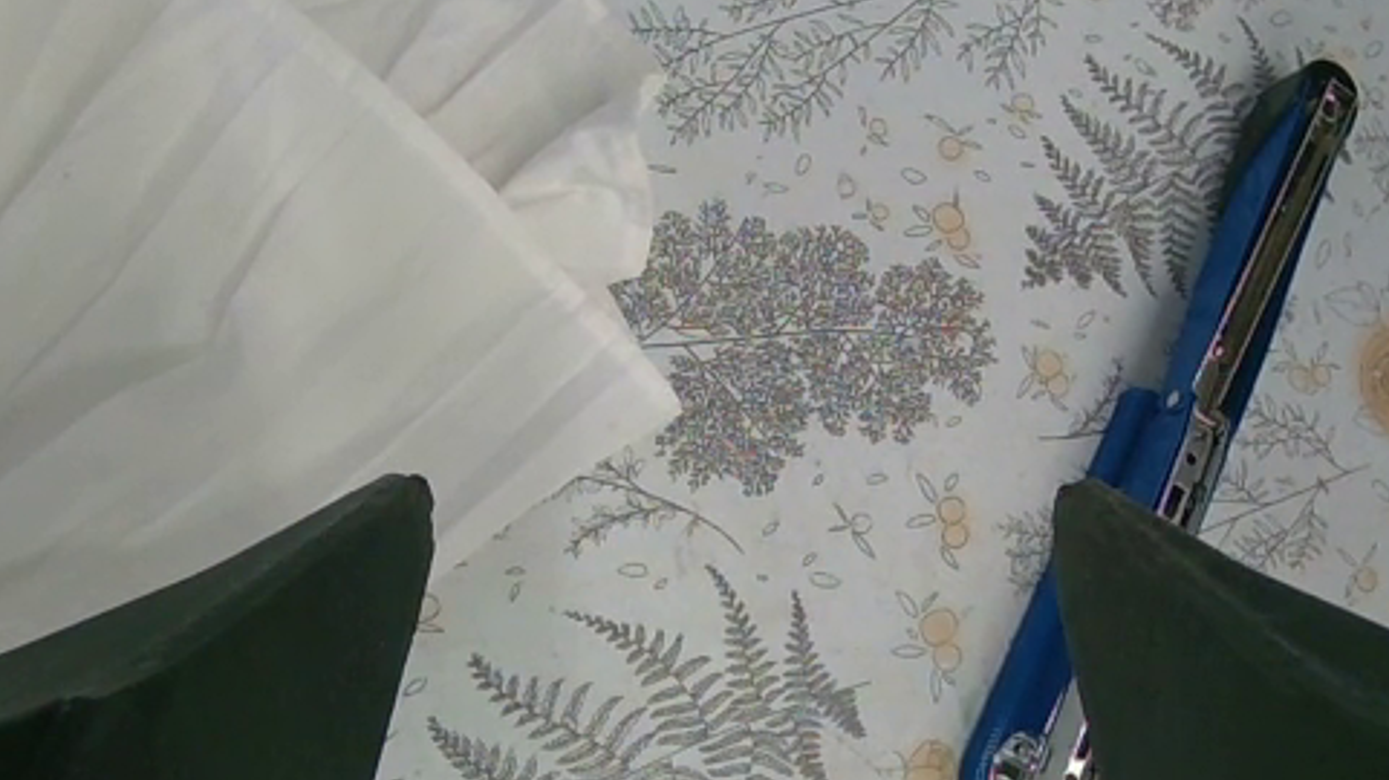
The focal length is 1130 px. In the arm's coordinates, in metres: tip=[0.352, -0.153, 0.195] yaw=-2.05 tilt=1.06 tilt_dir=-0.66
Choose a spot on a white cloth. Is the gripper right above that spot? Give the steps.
White cloth: pixel (125, 200)
Going straight down, the gripper lands at: (543, 517)
Offset right in the picture ≈ -0.107 m
Offset up in the picture ≈ 0.073 m
Picture right, in the arm's axes = (cos(yaw), sin(yaw)) = (cos(-2.05), sin(-2.05)) = (-0.461, -0.887)
Picture up, in the arm's axes = (-sin(yaw), cos(yaw)) = (0.887, -0.461)
Move = offset right * picture right + offset up * picture up = -0.107 * (-0.461, -0.887) + 0.073 * (0.887, -0.461) = (0.114, 0.061) m
Target = tip + move = (0.352, -0.153) + (0.114, 0.061) = (0.466, -0.092) m
Distance to move = sqrt(0.114^2 + 0.061^2) = 0.129 m
Lined up (within 0.02 m)? 0.129 >= 0.02, so no
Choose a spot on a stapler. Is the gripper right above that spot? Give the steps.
Stapler: pixel (1191, 431)
Going straight down, the gripper lands at: (543, 517)
Offset right in the picture ≈ 0.200 m
Offset up in the picture ≈ 0.029 m
Picture right, in the arm's axes = (cos(yaw), sin(yaw)) = (cos(-2.05), sin(-2.05)) = (-0.461, -0.887)
Picture up, in the arm's axes = (-sin(yaw), cos(yaw)) = (0.887, -0.461)
Move = offset right * picture right + offset up * picture up = 0.200 * (-0.461, -0.887) + 0.029 * (0.887, -0.461) = (-0.066, -0.191) m
Target = tip + move = (0.352, -0.153) + (-0.066, -0.191) = (0.286, -0.344) m
Distance to move = sqrt((-0.066)^2 + (-0.191)^2) = 0.202 m
Lined up (within 0.02 m)? 0.202 >= 0.02, so no
